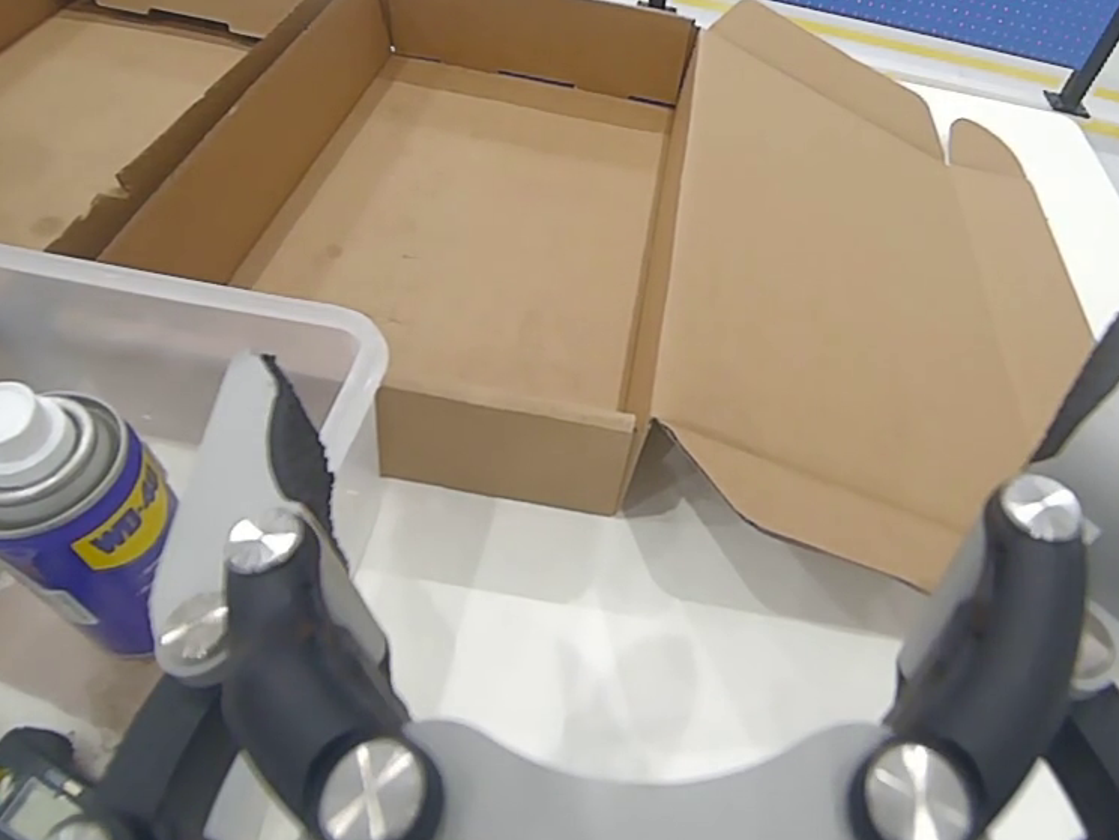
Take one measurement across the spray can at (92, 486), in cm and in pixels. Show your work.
Real size ≈ 4.8 cm
Edge pixels: (15, 578), (138, 433)
Apparent size = sqrt((138 - 15)^2 + (578 - 433)^2) = 190 px
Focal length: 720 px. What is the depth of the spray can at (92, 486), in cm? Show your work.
Distance from the camera = focal length * real size / apparent size = 720 * 4.8 / 190 = 18.2 cm
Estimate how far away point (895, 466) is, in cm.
29.8
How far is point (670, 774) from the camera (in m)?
0.239
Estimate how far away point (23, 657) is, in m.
0.226
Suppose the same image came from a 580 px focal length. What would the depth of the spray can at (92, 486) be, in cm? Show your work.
Distance from the camera = focal length * real size / apparent size = 580 * 4.8 / 190 = 14.7 cm
